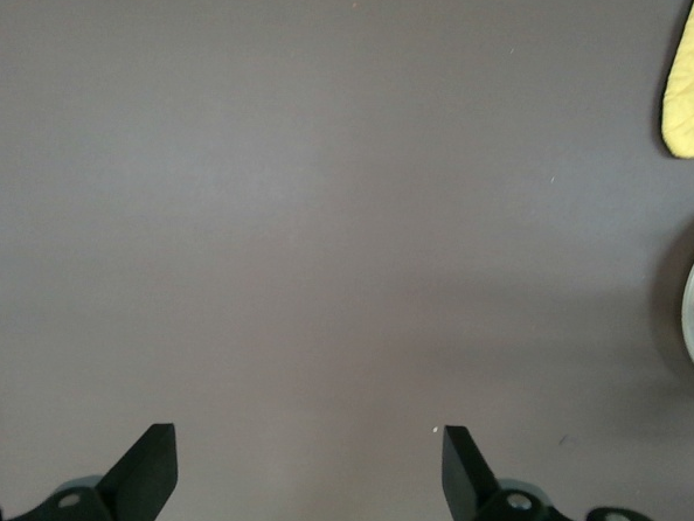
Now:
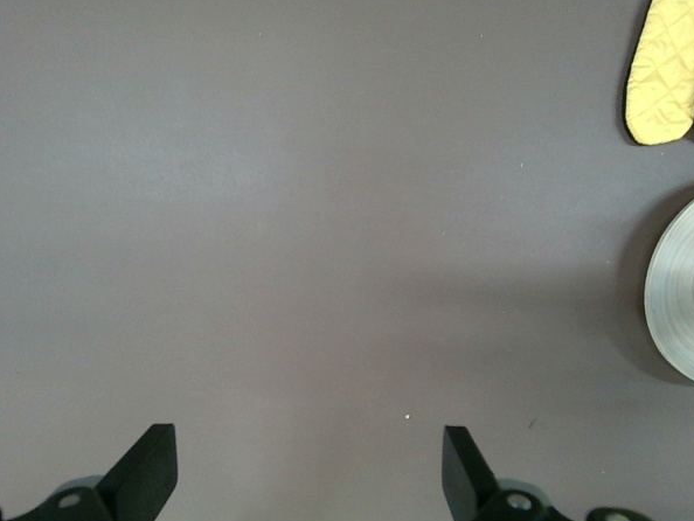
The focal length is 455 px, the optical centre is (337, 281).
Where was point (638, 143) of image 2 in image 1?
[675, 156]
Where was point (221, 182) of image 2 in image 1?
[254, 198]
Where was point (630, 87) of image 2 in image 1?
[667, 99]
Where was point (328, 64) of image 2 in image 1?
[359, 82]
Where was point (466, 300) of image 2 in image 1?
[496, 314]
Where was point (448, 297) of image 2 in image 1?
[477, 310]
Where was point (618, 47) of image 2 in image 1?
[654, 58]
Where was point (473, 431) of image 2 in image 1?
[503, 445]
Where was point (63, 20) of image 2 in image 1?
[108, 45]
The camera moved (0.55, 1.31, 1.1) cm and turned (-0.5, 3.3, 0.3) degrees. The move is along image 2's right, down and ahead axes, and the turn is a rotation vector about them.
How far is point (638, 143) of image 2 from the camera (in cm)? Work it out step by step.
Match in image 1: (675, 156)
Lens distortion: small
With the camera's turn undone = (675, 156) rotated by (0.5, -3.3, -0.3) degrees = (636, 155)
Disparity in y = 155 - 143 = 12 px
Pixels from centre = 155 - 281 = -126 px
Depth = (focal length · move down - pixels from centre · move ahead) / disparity = (455 · 1.31 - (-126) · 1.1) / 12 = (596.05 - (-138.6)) / 12 = 734.65 / 12 = 61.2 cm
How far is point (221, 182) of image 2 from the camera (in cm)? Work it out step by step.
Match in image 1: (254, 198)
Lens distortion: small
With the camera's turn undone = (254, 198) rotated by (0.5, -3.3, -0.3) degrees = (226, 193)
Disparity in y = 193 - 182 = 11 px
Pixels from centre = 193 - 281 = -88 px
Depth = (focal length · move down - pixels from centre · move ahead) / disparity = (455 · 1.31 - (-88) · 1.1) / 11 = (596.05 - (-96.8)) / 11 = 692.85 / 11 = 63.0 cm
